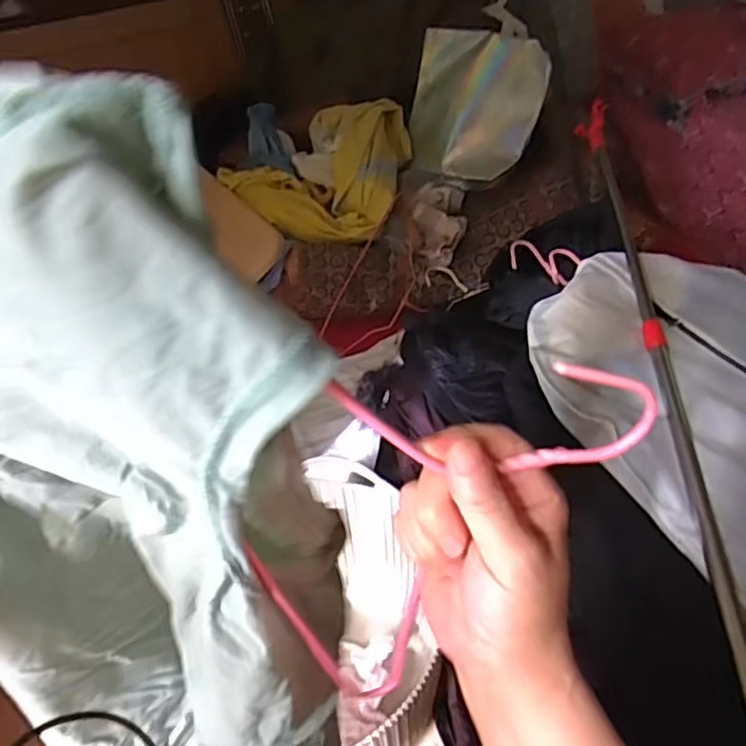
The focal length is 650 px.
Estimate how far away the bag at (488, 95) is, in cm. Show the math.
Edge pixels: (481, 29), (482, 181)
Actual size ~ 34.2 cm
Apparent size = sqrt((482 - 481)**2 + (181 - 29)**2) = 152 px
Distance from the camera = focal length * actual size / apparent size = 650 * 34.2 / 152 = 146.3 cm
